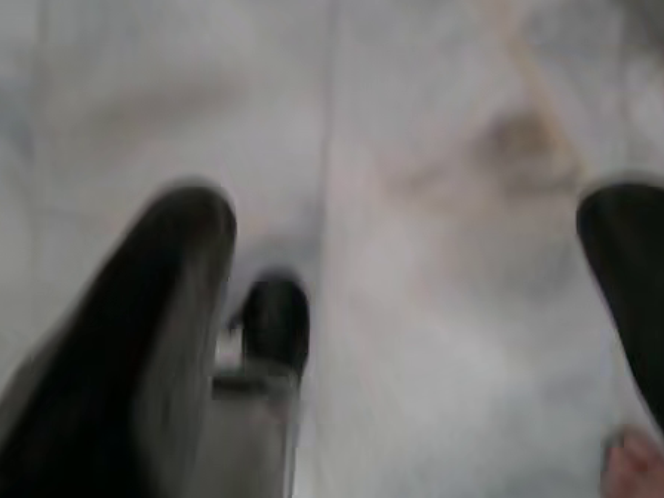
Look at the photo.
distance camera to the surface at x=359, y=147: 65.4 cm
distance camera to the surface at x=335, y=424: 66.8 cm
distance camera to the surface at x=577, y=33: 65.3 cm
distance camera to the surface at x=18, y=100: 64.7 cm
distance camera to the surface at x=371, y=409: 66.8 cm
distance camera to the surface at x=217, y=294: 9.0 cm
